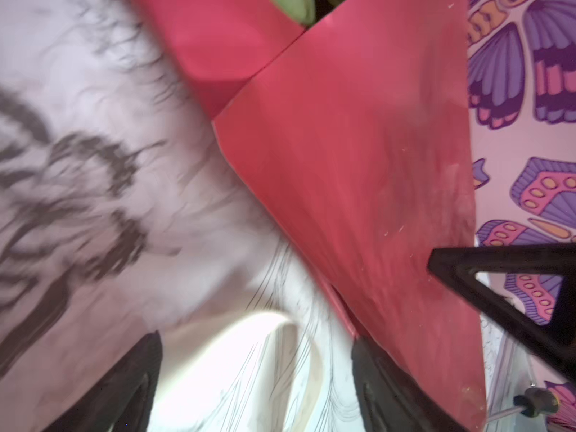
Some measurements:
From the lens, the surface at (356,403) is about 7 in away.
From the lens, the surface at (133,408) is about 3 in away.
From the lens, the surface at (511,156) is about 14 in away.
